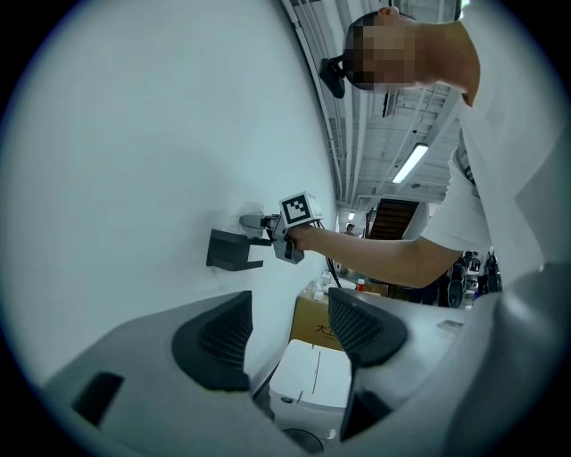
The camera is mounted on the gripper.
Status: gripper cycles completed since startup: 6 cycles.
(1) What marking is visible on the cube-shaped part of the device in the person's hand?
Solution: It bears a black and white square pattern resembling a fiducial marker.
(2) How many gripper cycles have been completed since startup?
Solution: The gripper has completed 6 cycles since startup.
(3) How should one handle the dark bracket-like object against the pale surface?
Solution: Grip it gently and steadily.
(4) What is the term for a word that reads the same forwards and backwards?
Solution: A palindrome.
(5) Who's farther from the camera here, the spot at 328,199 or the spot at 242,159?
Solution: the spot at 328,199
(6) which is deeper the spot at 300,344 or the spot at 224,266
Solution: the spot at 300,344
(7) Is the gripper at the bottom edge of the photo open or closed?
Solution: It is open.
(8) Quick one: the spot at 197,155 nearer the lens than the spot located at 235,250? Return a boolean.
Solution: true
